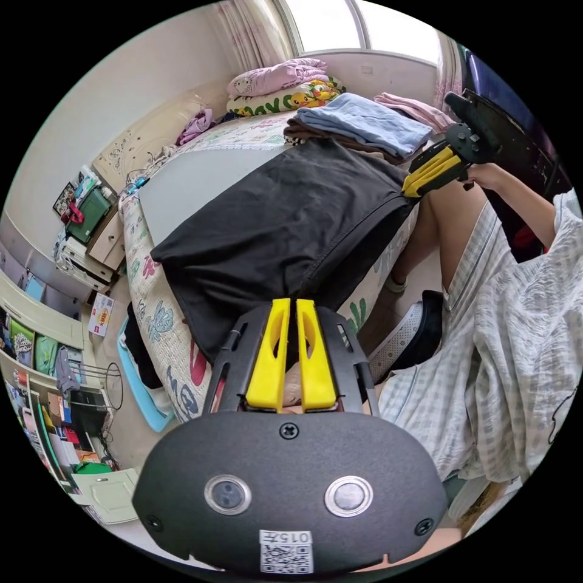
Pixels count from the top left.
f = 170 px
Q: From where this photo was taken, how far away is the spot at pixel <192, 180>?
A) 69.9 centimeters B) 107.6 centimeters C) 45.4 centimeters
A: C
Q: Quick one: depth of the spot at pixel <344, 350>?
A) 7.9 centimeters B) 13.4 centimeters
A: A
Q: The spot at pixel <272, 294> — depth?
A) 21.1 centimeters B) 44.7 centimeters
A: A
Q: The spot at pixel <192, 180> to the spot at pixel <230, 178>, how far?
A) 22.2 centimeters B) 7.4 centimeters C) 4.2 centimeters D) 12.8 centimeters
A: A
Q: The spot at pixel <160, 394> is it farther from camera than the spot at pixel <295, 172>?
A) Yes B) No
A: A
